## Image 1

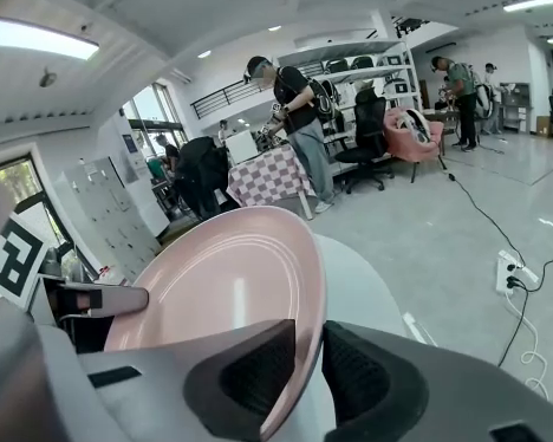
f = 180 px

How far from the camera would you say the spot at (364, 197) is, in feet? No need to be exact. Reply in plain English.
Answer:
The estimated depth of the spot at (364, 197) from the camera is 6 ft.
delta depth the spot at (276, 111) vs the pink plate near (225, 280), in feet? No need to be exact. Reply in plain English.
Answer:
The range offset of the spot at (276, 111) beyond the pink plate near (225, 280) is 4 ft.
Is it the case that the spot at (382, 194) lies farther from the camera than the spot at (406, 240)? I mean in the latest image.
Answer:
Yes
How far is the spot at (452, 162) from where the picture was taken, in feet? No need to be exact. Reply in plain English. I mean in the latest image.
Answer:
Measured from the camera, the spot at (452, 162) is 5 ft away.
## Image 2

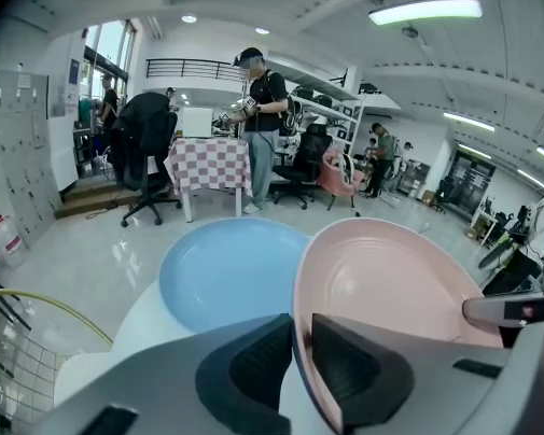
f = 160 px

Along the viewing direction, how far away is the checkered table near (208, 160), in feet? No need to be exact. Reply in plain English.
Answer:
From the lens, the checkered table near (208, 160) is about 4 ft away.
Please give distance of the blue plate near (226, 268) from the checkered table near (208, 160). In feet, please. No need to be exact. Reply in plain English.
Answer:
The 3D distance between the blue plate near (226, 268) and the checkered table near (208, 160) comes to 4 ft.
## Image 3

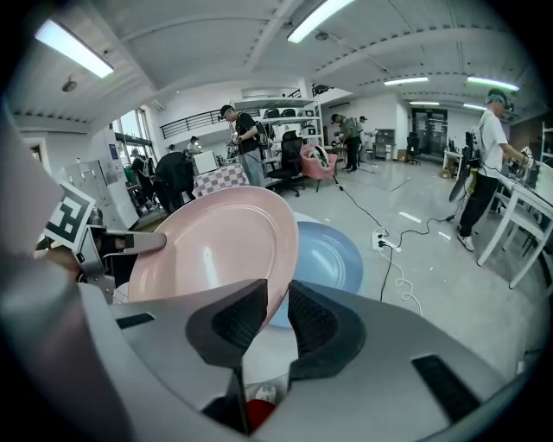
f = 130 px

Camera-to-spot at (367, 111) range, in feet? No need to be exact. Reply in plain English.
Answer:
The distance from the camera to the spot at (367, 111) is 12 ft.
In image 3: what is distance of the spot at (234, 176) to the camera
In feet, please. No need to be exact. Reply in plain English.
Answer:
The distance from the camera to the spot at (234, 176) is 5 ft.
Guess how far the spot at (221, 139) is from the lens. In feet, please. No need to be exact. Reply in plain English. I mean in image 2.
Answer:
From where the picture was taken, the spot at (221, 139) is about 4 ft away.
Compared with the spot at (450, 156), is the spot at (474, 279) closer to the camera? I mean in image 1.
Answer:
Yes
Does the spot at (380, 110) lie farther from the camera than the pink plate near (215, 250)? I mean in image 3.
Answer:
Yes
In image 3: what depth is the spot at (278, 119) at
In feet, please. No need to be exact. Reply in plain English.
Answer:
The distance between the lens and the spot at (278, 119) is 7 ft.
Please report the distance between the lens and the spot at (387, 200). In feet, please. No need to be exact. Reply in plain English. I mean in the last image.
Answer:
The spot at (387, 200) lies at roughly 5 ft from the camera.
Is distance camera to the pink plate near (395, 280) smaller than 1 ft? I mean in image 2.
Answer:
Yes
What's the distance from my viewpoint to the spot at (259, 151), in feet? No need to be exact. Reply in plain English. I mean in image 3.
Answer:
In camera coordinates, the spot at (259, 151) has a depth of 6 ft.
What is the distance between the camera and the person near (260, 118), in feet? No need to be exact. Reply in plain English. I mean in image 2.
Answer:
The person near (260, 118) is at a depth of 5 ft.
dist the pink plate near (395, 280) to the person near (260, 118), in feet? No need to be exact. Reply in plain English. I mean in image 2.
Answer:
A straight line from the pink plate near (395, 280) to the person near (260, 118) would be 5 ft long.
